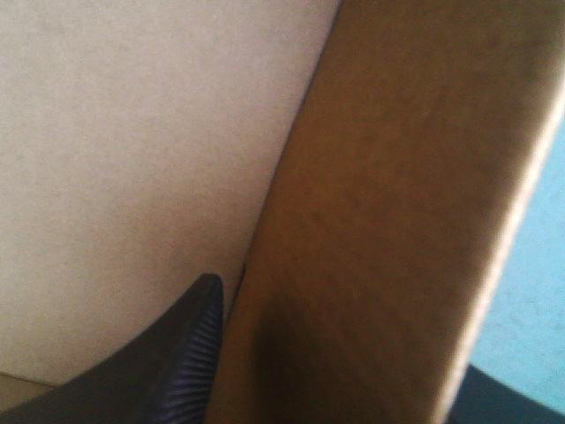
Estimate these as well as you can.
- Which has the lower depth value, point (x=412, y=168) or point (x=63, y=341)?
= point (x=412, y=168)
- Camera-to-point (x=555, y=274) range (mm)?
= 178
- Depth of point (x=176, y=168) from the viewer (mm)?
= 149
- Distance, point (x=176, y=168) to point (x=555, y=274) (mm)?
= 155
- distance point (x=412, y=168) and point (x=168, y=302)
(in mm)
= 117
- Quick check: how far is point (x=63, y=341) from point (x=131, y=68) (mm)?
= 98
